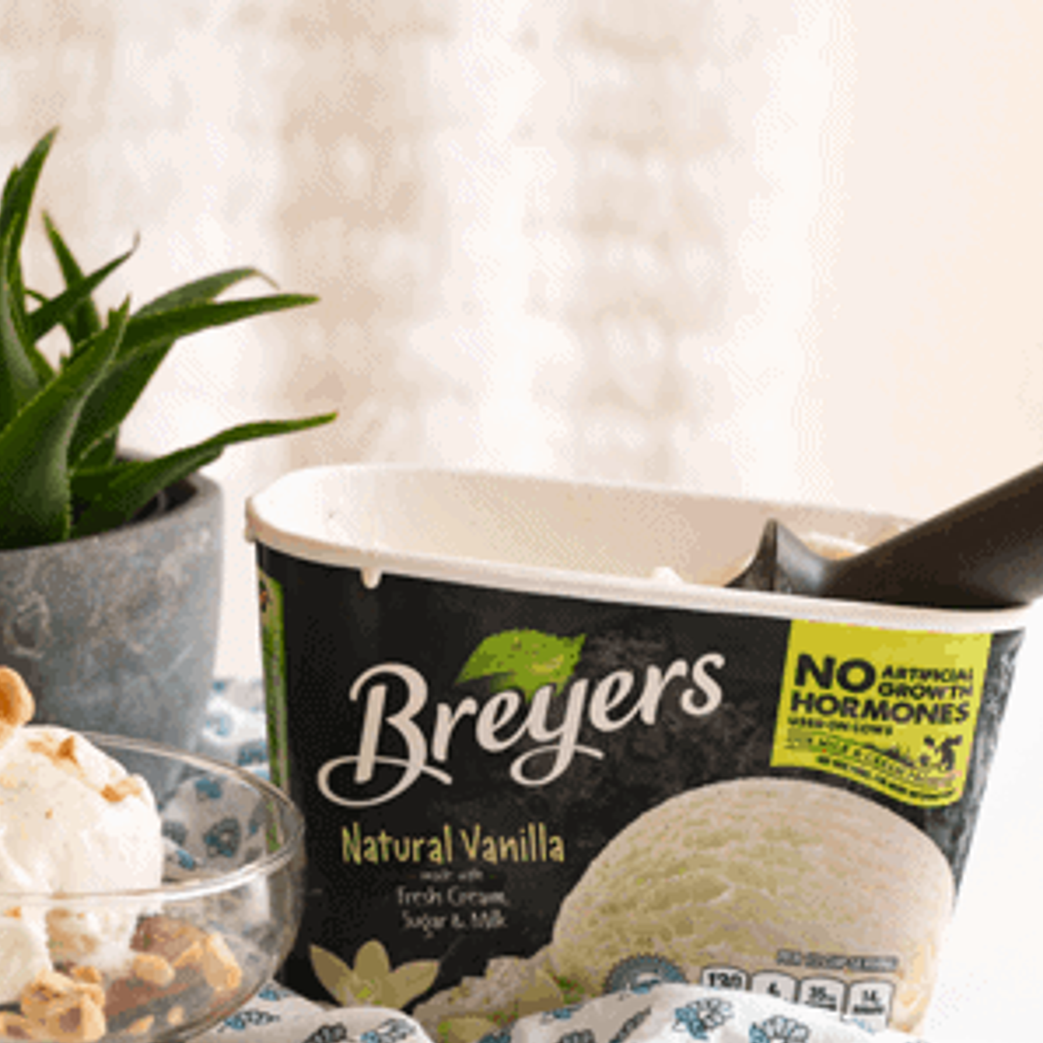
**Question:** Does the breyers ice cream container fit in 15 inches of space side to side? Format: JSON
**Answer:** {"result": true}

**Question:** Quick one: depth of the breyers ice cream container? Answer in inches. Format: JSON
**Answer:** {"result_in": 26.0}

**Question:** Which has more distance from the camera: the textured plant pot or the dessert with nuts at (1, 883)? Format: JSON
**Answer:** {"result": "textured plant pot"}

